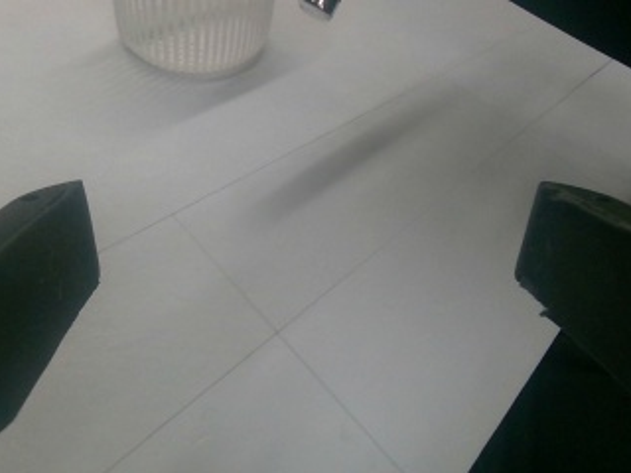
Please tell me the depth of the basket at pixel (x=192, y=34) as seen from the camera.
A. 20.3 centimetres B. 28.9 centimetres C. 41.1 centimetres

B. 28.9 centimetres

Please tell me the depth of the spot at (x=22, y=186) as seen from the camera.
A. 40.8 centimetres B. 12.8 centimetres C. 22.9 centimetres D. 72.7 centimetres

C. 22.9 centimetres

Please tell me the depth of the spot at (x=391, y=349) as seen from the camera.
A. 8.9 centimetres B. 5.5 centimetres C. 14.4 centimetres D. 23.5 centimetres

D. 23.5 centimetres

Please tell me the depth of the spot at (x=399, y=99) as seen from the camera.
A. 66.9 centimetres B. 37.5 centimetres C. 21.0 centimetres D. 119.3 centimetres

B. 37.5 centimetres

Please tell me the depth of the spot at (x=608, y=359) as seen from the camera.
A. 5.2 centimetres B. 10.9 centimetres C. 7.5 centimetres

C. 7.5 centimetres

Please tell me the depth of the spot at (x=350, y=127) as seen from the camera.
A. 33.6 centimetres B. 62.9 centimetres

A. 33.6 centimetres

